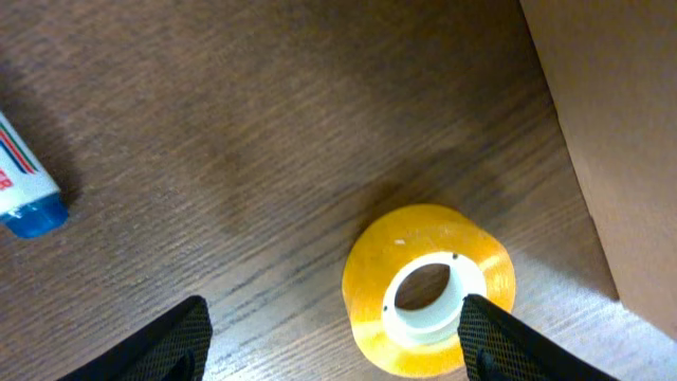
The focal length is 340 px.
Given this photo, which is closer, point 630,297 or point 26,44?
point 26,44

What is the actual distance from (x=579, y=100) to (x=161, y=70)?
0.126m

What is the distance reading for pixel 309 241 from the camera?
0.393 ft

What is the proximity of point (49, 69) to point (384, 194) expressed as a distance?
10.7 cm

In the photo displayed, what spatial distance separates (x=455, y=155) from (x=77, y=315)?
0.464 feet

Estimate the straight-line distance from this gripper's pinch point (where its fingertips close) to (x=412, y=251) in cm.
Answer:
2.9

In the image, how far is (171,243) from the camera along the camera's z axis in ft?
0.376

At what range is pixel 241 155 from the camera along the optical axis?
0.360 ft

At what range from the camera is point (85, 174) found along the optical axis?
106 mm

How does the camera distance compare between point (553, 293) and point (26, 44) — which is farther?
point (553, 293)

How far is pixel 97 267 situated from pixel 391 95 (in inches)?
4.44

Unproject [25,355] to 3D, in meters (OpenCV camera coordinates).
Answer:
(-0.109, 0.057, 0.119)

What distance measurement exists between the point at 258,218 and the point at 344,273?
0.117 feet

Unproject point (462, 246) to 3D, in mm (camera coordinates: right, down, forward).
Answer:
(38, 17, 105)

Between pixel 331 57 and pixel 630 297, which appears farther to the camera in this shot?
pixel 630 297

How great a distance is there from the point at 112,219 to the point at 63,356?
0.183ft

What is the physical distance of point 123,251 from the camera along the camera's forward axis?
0.372ft

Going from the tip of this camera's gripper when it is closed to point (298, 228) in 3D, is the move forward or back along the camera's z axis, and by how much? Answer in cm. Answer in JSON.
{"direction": "forward", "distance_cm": 2.3}

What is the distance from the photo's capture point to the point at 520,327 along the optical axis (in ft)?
0.235

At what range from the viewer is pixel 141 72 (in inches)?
3.96

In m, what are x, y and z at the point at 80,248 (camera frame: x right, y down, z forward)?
(-0.085, 0.019, 0.112)

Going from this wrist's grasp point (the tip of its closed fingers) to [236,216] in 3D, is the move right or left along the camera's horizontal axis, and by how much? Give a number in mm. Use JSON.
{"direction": "left", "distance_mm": 33}

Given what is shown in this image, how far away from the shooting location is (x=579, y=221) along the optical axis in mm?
130

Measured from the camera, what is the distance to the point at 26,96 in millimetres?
99

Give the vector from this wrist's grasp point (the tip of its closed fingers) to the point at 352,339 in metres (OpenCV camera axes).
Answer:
(0.006, 0.023, 0.037)
